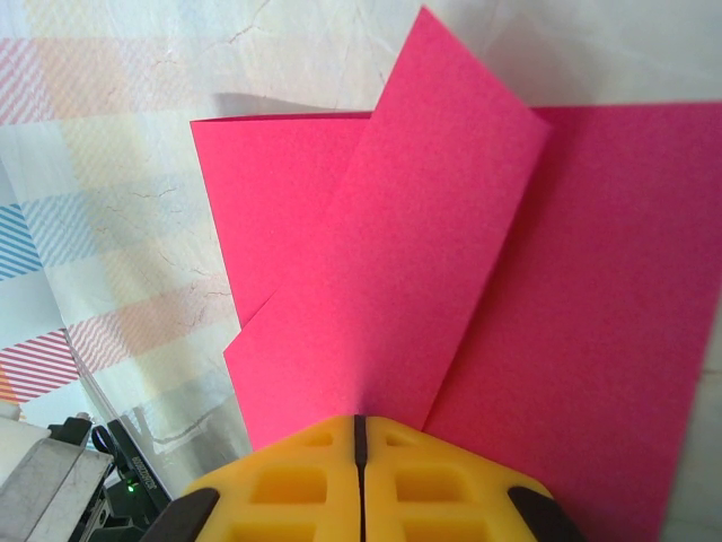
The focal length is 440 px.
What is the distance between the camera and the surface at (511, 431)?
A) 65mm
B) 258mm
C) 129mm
A
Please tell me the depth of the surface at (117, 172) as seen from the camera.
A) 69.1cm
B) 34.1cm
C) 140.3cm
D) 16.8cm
D
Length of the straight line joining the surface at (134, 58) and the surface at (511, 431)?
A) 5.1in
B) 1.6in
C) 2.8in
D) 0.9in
A
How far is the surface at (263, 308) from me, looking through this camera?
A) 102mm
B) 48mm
A
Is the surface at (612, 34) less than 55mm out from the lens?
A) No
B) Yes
B
